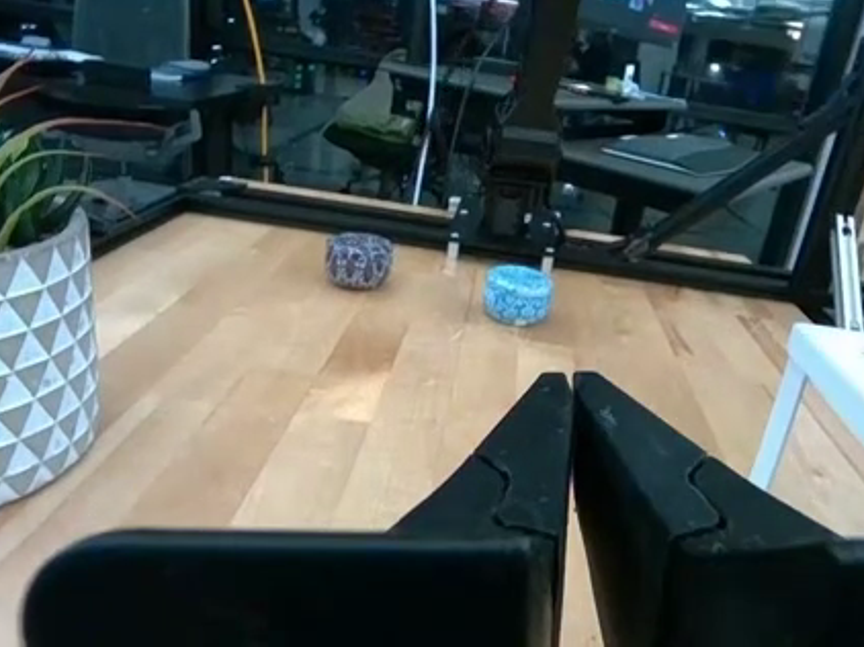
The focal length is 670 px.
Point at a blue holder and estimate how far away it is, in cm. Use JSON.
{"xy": [519, 287], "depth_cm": 59.4}
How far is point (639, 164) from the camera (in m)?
1.131
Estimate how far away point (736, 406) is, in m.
0.527
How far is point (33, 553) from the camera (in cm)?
29.3
